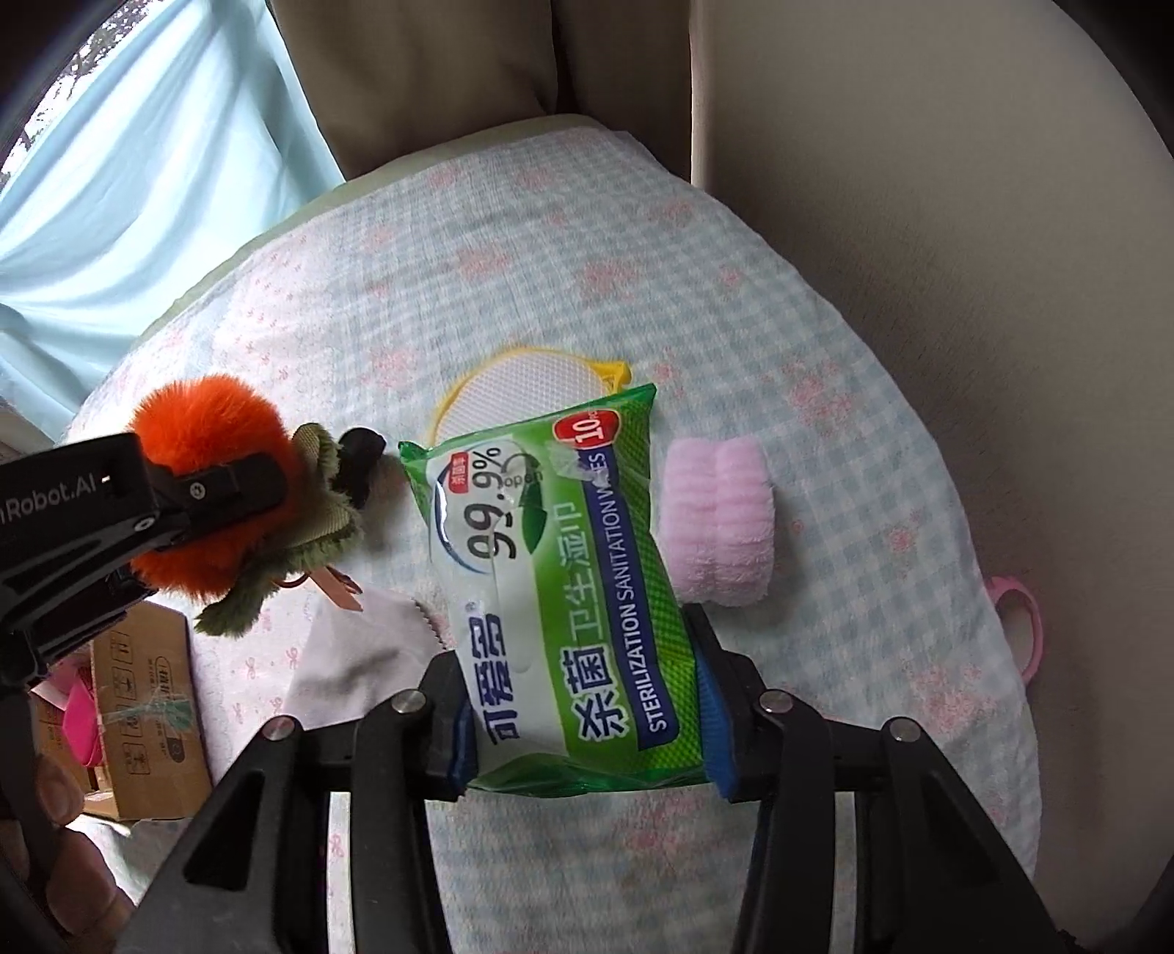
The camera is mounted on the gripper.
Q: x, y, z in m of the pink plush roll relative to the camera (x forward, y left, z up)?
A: (0.185, -0.053, -0.015)
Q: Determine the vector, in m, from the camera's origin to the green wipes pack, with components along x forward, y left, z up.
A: (0.089, 0.005, -0.023)
